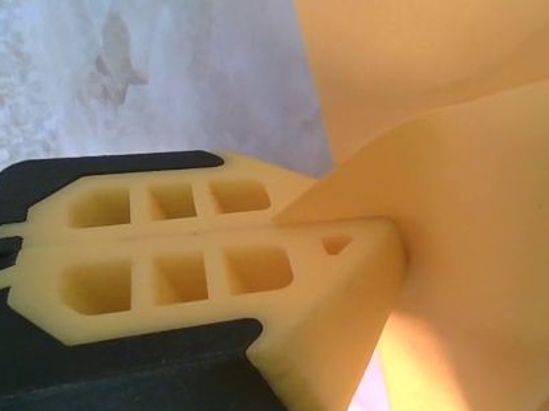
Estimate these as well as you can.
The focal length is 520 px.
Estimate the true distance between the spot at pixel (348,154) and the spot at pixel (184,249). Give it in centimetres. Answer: Just about 3.8 cm.
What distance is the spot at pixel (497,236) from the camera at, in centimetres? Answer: It's about 7.7 cm away.
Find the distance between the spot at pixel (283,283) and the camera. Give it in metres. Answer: About 0.086 m.
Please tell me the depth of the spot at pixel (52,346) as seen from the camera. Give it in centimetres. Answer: Approximately 6.8 cm.
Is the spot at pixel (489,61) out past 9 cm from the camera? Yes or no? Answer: no
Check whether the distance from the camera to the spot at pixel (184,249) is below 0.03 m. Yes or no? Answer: no
